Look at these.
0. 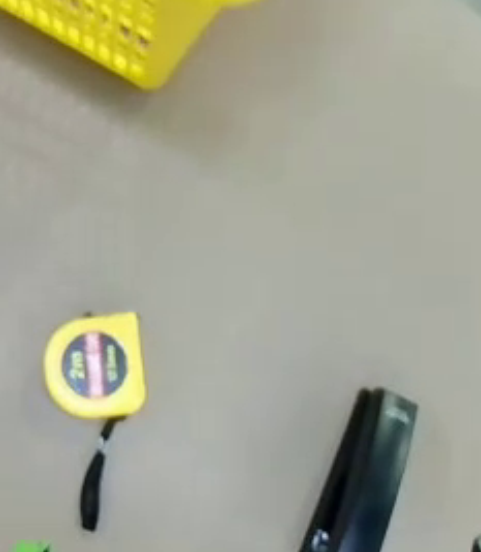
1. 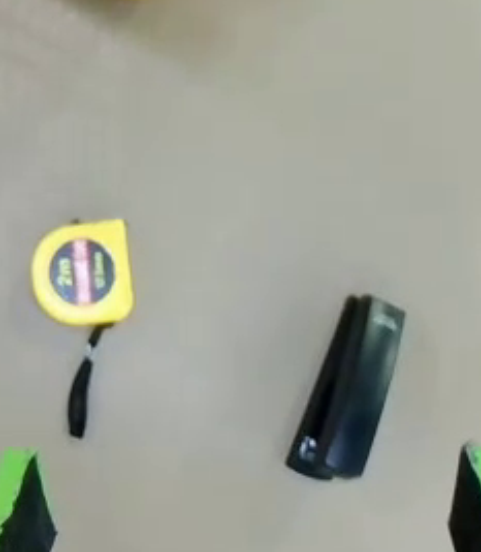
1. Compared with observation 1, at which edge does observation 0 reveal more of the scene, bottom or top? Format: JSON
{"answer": "top"}
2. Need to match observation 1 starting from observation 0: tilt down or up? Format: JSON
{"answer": "down"}
